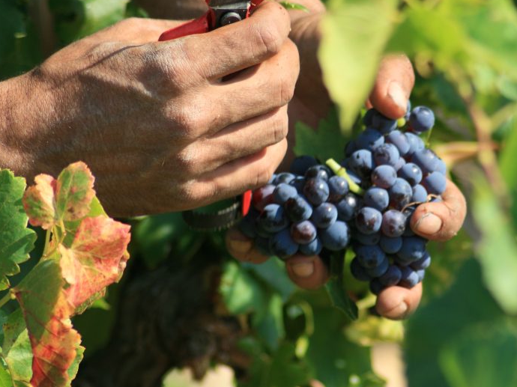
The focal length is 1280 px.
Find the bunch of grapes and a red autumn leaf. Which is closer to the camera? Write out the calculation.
Bunch of grapes: pixel (357, 202), depth ≈ 89.0 cm
Red autumn leaf: pixel (48, 325), depth ≈ 72.5 cm
Comparison: 72.5 < 89.0
Answer: red autumn leaf
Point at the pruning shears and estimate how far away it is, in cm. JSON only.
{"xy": [229, 10], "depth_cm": 89.0}
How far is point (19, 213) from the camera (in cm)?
76.6
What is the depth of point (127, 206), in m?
0.895
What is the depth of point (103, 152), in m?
0.870
